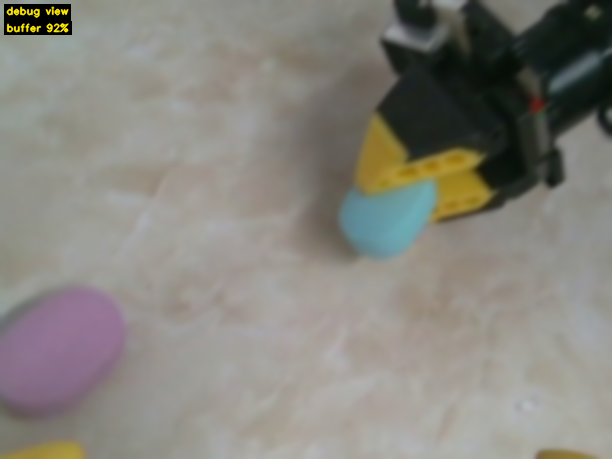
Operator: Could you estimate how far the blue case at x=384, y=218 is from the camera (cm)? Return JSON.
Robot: {"result_cm": 30.5}
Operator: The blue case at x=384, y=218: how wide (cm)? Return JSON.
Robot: {"result_cm": 3.3}
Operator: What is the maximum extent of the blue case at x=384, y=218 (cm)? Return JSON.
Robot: {"result_cm": 4.7}
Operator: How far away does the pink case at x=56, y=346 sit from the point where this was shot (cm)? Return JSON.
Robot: {"result_cm": 24.6}
